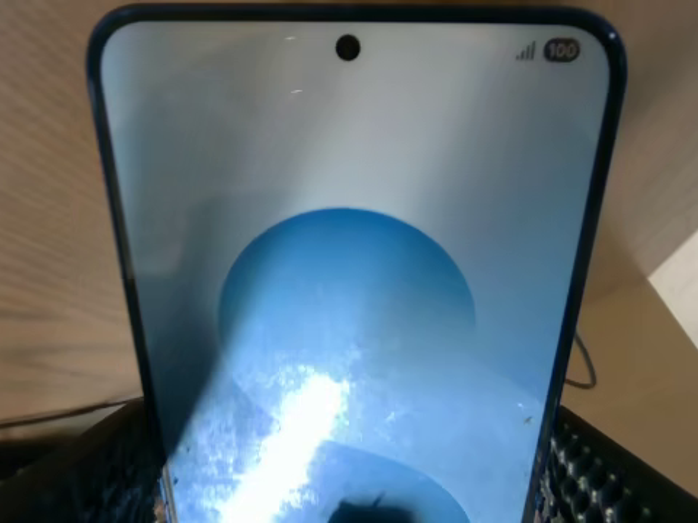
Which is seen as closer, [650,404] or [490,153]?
[490,153]

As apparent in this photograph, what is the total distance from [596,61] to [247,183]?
0.164ft

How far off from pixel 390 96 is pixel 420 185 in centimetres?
1.3

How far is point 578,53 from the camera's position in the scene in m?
0.060

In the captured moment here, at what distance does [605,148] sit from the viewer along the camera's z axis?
0.213 ft

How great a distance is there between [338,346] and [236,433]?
2.7 cm

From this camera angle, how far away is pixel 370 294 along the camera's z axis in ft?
0.246

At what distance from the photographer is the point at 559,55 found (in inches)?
2.39

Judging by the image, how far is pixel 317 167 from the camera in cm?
6.8

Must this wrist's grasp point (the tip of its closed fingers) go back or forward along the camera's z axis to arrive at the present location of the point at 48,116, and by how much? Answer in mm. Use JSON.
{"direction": "forward", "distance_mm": 44}

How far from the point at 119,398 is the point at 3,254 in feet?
0.814

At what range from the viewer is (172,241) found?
0.240ft

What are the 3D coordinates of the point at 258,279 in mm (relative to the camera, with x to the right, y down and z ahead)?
(-14, 3, 75)

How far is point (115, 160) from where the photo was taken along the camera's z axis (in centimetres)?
6.9

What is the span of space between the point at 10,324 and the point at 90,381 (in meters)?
0.120

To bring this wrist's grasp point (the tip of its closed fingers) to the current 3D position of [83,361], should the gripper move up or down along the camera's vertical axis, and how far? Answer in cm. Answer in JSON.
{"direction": "down", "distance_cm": 3.1}

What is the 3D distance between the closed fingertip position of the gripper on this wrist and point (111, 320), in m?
0.219

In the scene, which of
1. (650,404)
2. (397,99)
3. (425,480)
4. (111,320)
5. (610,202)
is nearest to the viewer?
(397,99)

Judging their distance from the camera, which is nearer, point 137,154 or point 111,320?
point 137,154

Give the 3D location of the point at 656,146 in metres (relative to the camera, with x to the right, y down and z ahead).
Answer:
(0.210, -0.079, 0.319)

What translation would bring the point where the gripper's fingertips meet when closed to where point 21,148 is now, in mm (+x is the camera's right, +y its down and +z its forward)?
(-101, -69, 51)

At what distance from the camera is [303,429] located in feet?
0.280

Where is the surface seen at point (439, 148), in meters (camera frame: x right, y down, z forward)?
(0.013, -0.016, 0.066)

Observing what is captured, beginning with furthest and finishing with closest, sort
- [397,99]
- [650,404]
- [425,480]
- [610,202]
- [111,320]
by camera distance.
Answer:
[650,404] → [610,202] → [111,320] → [425,480] → [397,99]

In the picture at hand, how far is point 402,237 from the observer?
0.071 m

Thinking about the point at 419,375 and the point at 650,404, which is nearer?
the point at 419,375
